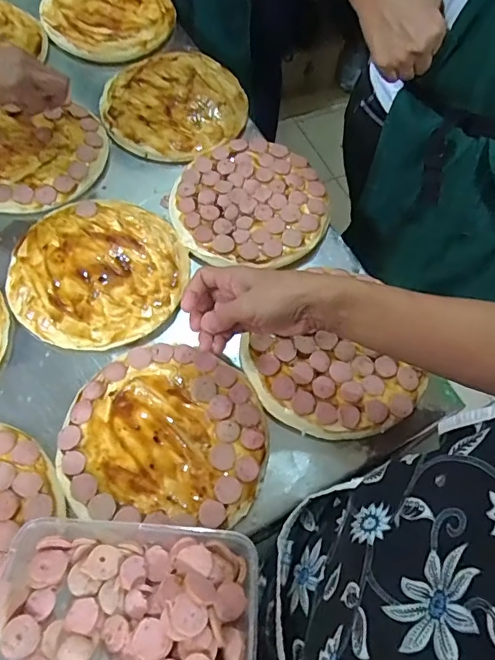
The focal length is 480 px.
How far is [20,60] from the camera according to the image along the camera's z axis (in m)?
0.534

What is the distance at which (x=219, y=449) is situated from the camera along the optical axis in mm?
473

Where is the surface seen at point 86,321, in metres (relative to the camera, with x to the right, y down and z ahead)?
(-0.176, -0.009, 0.529)

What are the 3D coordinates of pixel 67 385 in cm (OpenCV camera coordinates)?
(-19.1, 5.9, 51.5)

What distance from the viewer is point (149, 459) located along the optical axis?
465 mm

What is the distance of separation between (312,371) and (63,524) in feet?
0.912

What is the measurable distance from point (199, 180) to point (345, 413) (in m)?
0.351

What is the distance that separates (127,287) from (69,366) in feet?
0.354

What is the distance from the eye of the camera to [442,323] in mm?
393

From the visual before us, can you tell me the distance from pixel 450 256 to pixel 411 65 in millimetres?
393

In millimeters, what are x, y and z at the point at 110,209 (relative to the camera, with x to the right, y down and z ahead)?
(-168, -148, 594)

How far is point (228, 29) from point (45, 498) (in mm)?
1036

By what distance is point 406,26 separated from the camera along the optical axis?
512 millimetres

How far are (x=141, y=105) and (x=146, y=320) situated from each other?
34.7cm

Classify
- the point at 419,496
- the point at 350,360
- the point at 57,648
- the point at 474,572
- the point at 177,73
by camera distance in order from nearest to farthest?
1. the point at 474,572
2. the point at 419,496
3. the point at 57,648
4. the point at 350,360
5. the point at 177,73

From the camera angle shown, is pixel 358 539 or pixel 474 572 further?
pixel 358 539

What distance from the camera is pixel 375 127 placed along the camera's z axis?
0.721 meters

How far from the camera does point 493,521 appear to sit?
0.226 metres

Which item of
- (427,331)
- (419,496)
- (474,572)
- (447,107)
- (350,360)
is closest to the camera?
(474,572)

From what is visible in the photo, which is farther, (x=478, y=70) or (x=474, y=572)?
(x=478, y=70)

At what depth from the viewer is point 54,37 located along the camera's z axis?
74.3 centimetres

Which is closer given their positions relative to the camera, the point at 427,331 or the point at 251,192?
the point at 427,331

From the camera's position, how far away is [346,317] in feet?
1.370
